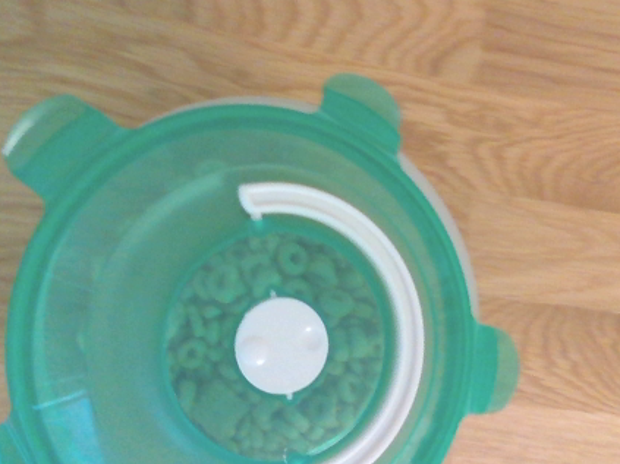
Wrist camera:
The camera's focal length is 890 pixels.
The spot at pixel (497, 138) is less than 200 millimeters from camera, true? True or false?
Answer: false
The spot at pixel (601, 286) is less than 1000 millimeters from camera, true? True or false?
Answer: true
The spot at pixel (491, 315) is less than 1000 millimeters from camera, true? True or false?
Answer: true
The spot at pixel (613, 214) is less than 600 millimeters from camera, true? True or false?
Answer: true
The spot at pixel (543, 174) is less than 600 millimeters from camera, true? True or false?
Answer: true
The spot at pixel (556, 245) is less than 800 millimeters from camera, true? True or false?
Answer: true
